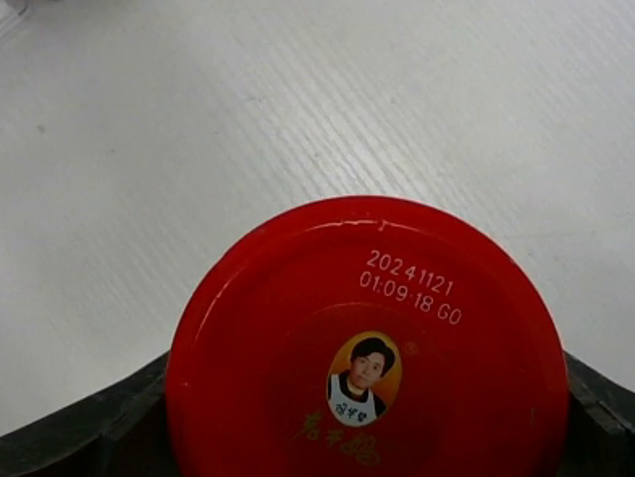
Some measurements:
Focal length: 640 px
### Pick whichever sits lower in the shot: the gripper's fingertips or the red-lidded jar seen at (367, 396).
the red-lidded jar seen at (367, 396)

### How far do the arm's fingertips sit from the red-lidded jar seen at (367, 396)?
about 5.3 cm

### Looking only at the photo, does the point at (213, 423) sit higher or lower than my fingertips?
lower

